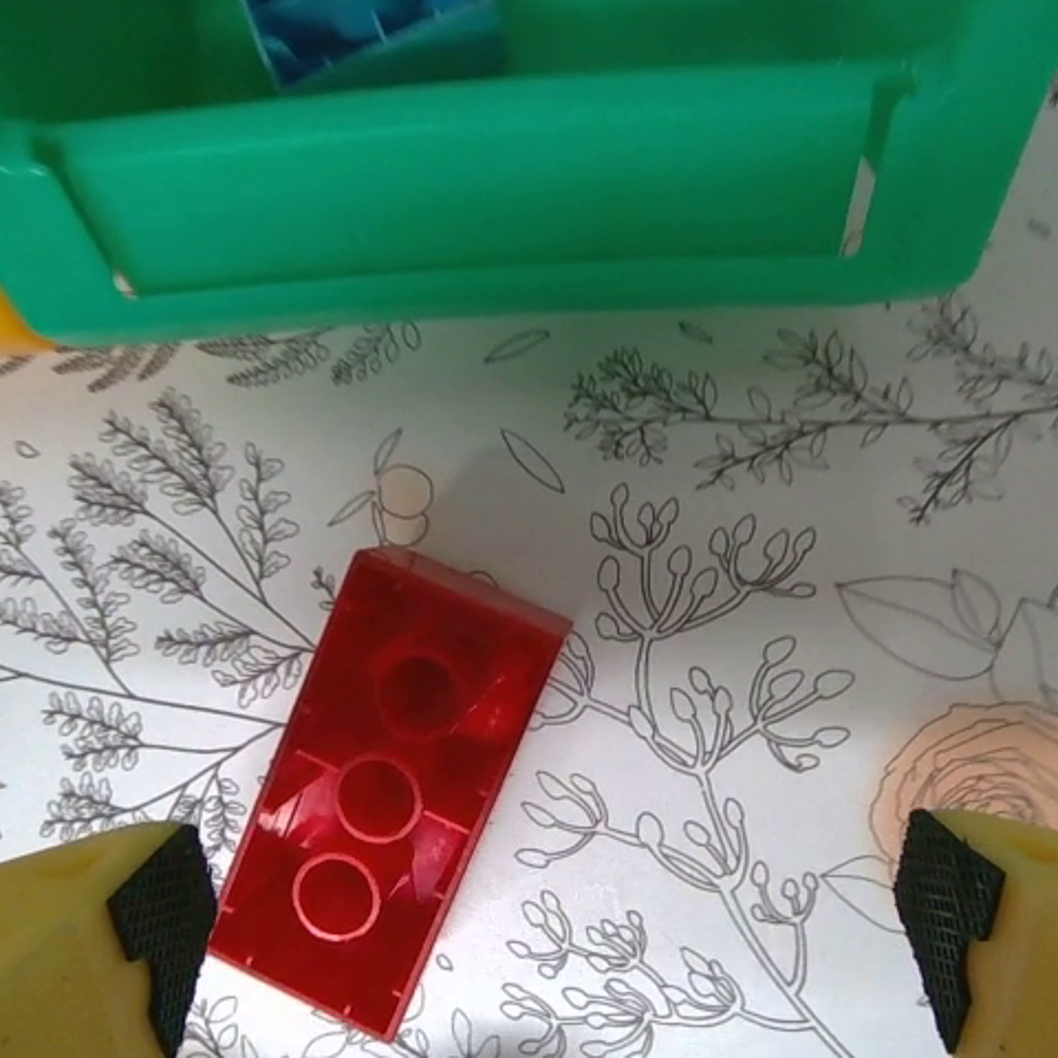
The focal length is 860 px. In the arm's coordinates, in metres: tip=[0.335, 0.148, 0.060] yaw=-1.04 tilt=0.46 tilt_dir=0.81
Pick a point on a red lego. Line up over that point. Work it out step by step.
Red lego: pixel (433, 662)
Going straight down, the gripper lands at: (591, 748)
Gap right in the image ≈ -0.020 m
Gap up in the image ≈ 0.017 m
Image right, in the arm's axes = (cos(yaw), sin(yaw)) = (cos(-1.04), sin(-1.04)) = (0.506, -0.862)
Image up, in the arm's axes = (-sin(yaw), cos(yaw)) = (0.862, 0.506)
Move = gap right × image right + gap up × image up = -0.020 × (0.506, -0.862) + 0.017 × (0.862, 0.506) = (0.005, 0.026) m
New position = tip + move = (0.335, 0.148) + (0.005, 0.026) = (0.340, 0.174) m
Distance to move = √(0.005² + 0.026²) = 0.026 m
Lined up before the move (within 0.02 m)? 0.026 ≥ 0.02, so no
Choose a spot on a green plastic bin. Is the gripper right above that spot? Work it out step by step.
Green plastic bin: pixel (633, 153)
Going straight down, the gripper lands at: (591, 748)
Gap right in the image ≈ 0.010 m
Gap up in the image ≈ 0.076 m
Image right, in the arm's axes = (cos(yaw), sin(yaw)) = (cos(-1.04), sin(-1.04)) = (0.506, -0.862)
Image up, in the arm's axes = (-sin(yaw), cos(yaw)) = (0.862, 0.506)
Move = gap right × image right + gap up × image up = 0.010 × (0.506, -0.862) + 0.076 × (0.862, 0.506) = (0.071, 0.030) m
New position = tip + move = (0.335, 0.148) + (0.071, 0.030) = (0.406, 0.178) m
Distance to move = √(0.071² + 0.030²) = 0.077 m
Lined up (within 0.02 m)? 0.077 ≥ 0.02, so no
